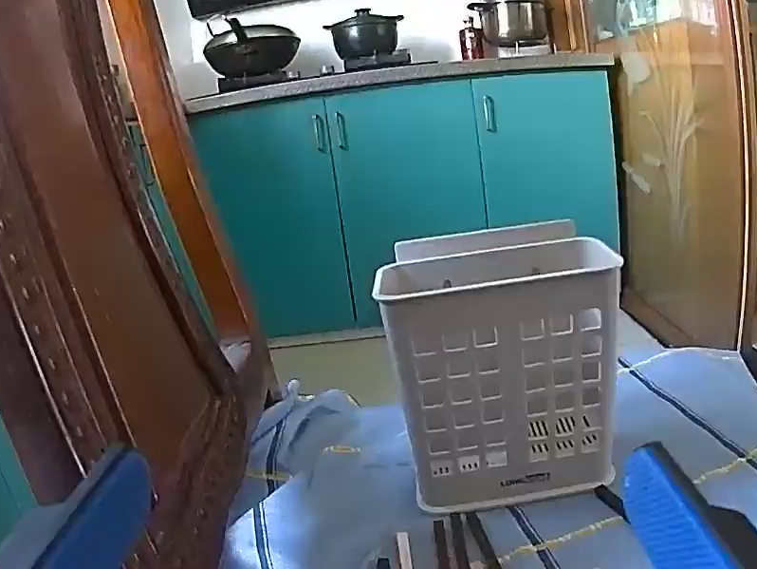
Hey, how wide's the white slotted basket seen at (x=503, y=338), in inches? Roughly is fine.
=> It's about 5 in across.
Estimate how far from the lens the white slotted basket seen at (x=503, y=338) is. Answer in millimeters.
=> About 316 mm.
